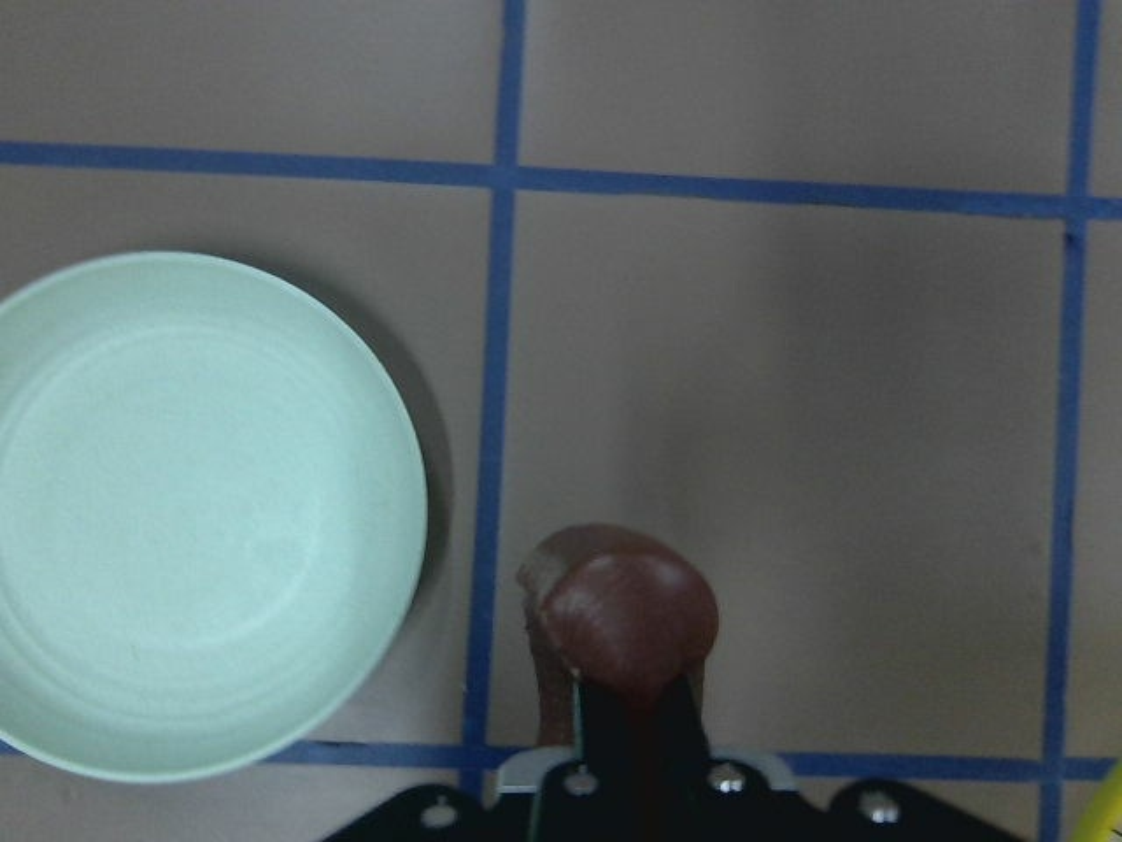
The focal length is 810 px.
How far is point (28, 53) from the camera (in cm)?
33.4
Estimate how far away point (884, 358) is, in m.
0.342
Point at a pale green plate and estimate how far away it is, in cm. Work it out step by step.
Pixel: (213, 474)
Edges: (213, 258), (213, 772)
Span in pixels = 772 - 258 = 514 px
Actual span ≈ 19.3 cm
Distance from the camera = focal length × actual span / span in pixels = 810 × 19.3 / 514 = 30.4 cm
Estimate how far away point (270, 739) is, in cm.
30.6
